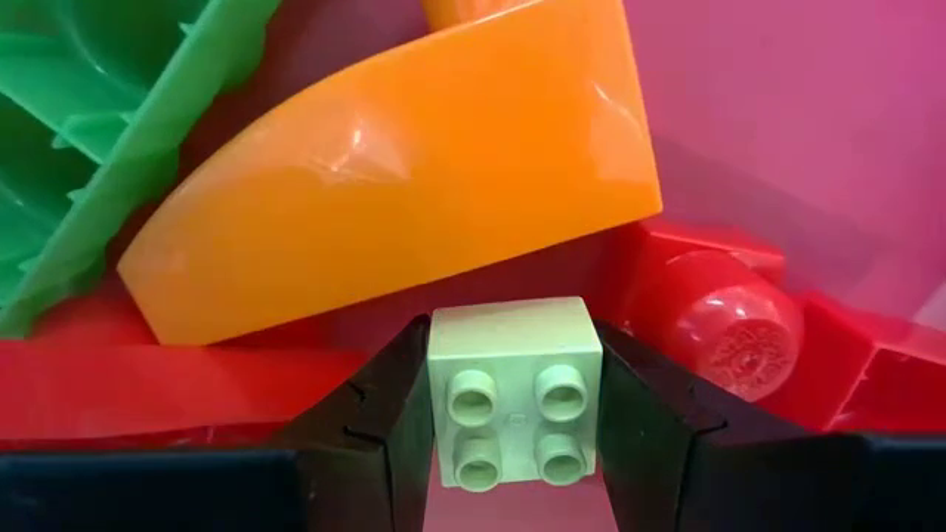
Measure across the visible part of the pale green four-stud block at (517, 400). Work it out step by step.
True size ≈ 3.5 cm
Endpoints: (510, 302), (523, 481)
Apparent size = √((523 - 510)² + (481 - 302)²) = 179 px
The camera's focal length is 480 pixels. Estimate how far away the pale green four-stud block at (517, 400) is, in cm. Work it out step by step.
Distance = focal length · true size / apparent size = 480 · 3.5 / 179 = 9.4 cm
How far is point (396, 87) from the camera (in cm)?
7.4
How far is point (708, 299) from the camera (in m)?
0.087
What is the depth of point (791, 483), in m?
0.044
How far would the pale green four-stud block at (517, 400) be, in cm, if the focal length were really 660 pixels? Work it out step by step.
Distance = focal length · true size / apparent size = 660 · 3.5 / 179 = 12.9 cm
